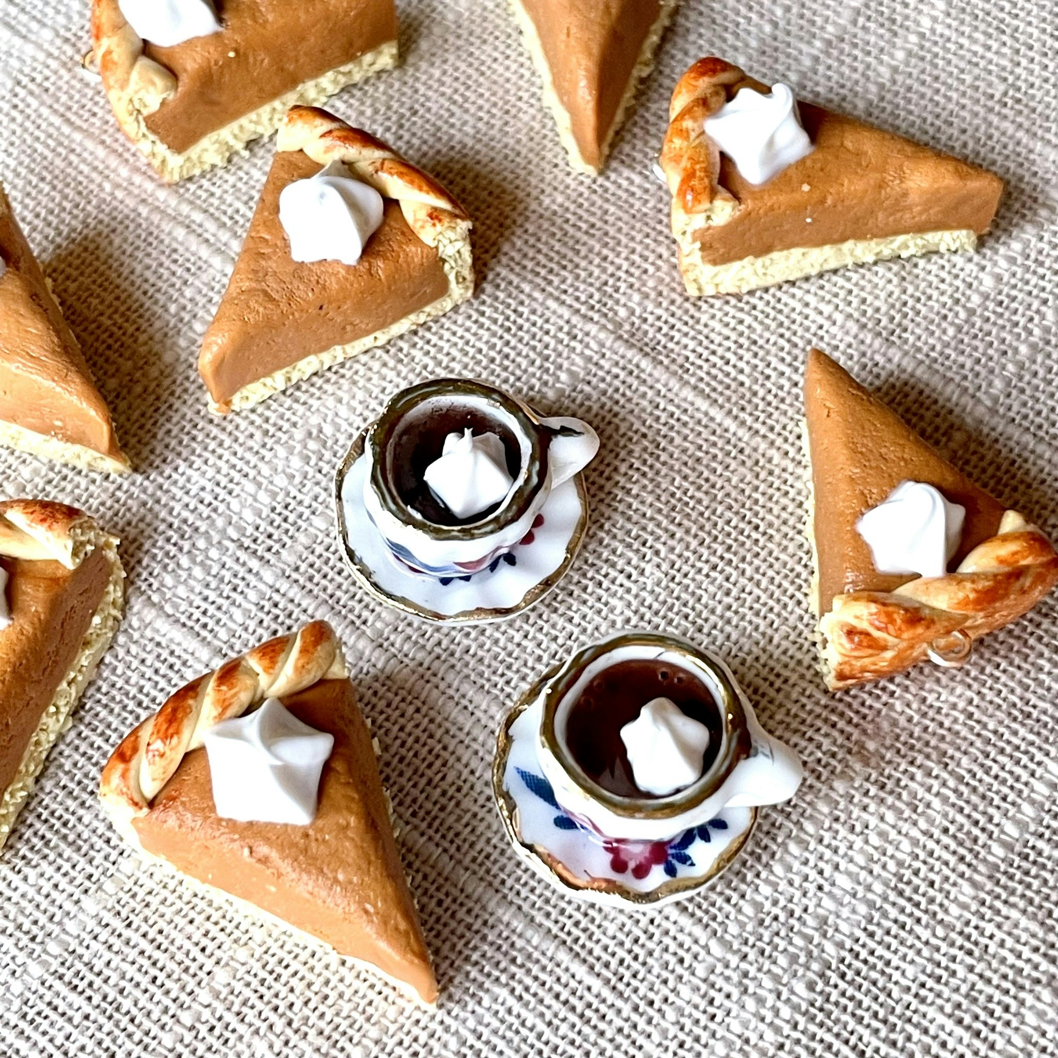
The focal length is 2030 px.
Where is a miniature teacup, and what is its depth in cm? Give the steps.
Pixel: (725, 765)
Opposite edges: (543, 720), (801, 776)
Size in pixels = sqrt((801 - 543)**2 + (776 - 720)**2) = 264 px
True size ~ 1.4 cm
Depth = focal length * true size / size in pixels = 2030 * 1.4 / 264 = 10.8 cm
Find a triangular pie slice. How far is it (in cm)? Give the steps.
Pixel: (277, 856)
Opposite edges: (175, 694), (436, 996)
Size in pixels = sqrt((436 - 175)**2 + (996 - 694)**2) = 399 px
True size ~ 2.3 cm
Depth = focal length * true size / size in pixels = 2030 * 2.3 / 399 = 11.7 cm
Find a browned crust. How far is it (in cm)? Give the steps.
Pixel: (209, 710)
Opposite edges: (99, 792), (332, 629)
Size in pixels = sqrt((332 - 99)**2 + (792 - 629)**2) = 284 px
True size ~ 1.6 cm
Depth = focal length * true size / size in pixels = 2030 * 1.6 / 284 = 11.4 cm
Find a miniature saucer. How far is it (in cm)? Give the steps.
Pixel: (589, 848)
Opposite edges: (492, 774), (706, 886)
Size in pixels = sqrt((706 - 492)**2 + (886 - 774)**2) = 242 px
True size ~ 1.4 cm
Depth = focal length * true size / size in pixels = 2030 * 1.4 / 242 = 11.7 cm
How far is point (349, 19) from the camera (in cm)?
13.8
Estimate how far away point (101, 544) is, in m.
0.126
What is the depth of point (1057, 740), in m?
0.122
